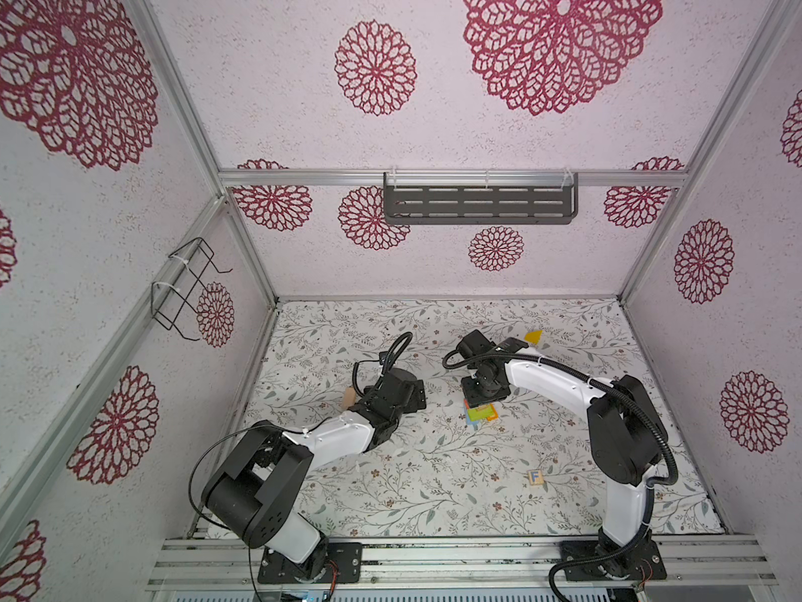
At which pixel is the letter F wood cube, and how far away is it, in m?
(535, 477), 0.857 m
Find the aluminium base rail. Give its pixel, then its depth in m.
(412, 563), 0.769 m
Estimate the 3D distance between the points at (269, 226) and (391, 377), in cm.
66.1
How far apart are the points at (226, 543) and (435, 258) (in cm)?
89.6
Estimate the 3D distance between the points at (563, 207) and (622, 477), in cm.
68.8
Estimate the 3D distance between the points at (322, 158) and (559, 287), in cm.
83.6
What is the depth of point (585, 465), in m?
0.889
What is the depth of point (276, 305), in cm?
125.5
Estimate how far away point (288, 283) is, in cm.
123.7
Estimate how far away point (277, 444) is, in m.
0.501
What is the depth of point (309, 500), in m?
0.834
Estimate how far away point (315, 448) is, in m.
0.509
